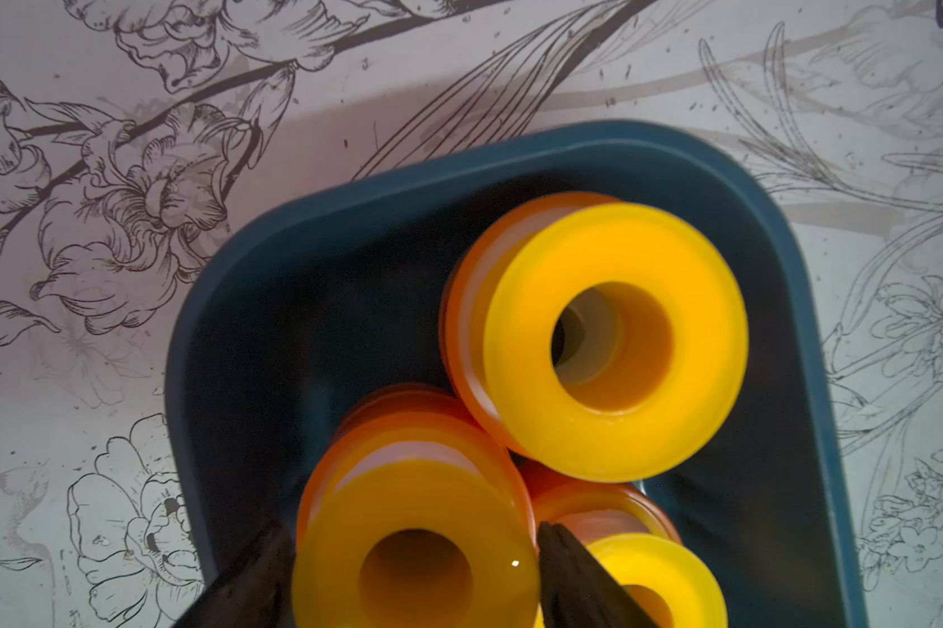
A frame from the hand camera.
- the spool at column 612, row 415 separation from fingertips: 0.056 meters
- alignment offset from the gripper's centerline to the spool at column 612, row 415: right by 0.045 meters; up by 0.032 meters
